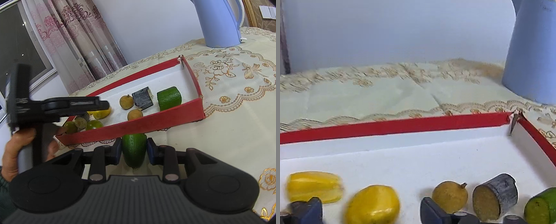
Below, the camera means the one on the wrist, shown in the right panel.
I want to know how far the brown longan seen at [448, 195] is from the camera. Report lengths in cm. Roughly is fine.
19 cm
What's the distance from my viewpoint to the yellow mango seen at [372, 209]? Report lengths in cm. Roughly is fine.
17 cm
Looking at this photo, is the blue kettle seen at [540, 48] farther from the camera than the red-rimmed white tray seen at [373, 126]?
yes
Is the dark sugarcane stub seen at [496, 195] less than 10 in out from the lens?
yes
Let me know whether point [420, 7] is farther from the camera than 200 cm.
no
